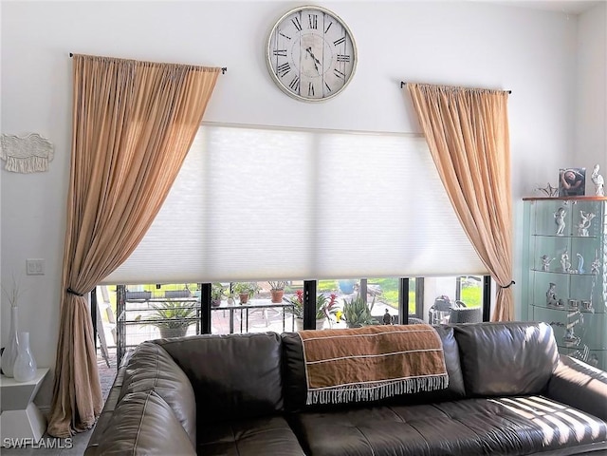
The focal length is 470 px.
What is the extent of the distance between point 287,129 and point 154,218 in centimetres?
121

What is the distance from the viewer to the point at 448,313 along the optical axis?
14.1 feet

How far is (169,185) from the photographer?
3439mm

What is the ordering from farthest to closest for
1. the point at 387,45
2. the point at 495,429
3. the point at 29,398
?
the point at 387,45, the point at 29,398, the point at 495,429

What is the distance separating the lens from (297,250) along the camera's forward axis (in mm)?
3773

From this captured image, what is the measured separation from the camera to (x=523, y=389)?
9.74 ft

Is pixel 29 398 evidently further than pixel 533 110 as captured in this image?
No

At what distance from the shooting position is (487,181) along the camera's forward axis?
3.99 meters

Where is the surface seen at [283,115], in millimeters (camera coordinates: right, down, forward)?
(-158, -873, 3688)

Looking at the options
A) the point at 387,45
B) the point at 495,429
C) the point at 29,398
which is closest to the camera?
the point at 495,429

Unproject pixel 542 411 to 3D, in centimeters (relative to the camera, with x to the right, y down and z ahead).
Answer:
(135, 103, 267)

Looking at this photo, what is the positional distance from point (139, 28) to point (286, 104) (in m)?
1.19

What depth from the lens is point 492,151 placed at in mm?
4012

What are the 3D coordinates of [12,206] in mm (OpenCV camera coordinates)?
(-2043, -150, 3336)

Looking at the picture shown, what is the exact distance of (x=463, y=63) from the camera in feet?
13.3

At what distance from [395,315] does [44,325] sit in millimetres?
2761

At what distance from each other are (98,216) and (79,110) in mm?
744

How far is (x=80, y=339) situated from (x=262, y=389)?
59.1 inches

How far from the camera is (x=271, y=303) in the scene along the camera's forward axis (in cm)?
392

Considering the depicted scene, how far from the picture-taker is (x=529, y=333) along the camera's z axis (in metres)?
3.10

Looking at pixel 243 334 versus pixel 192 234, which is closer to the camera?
pixel 243 334

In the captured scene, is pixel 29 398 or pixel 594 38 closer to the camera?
pixel 29 398

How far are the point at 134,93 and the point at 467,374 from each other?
293 cm
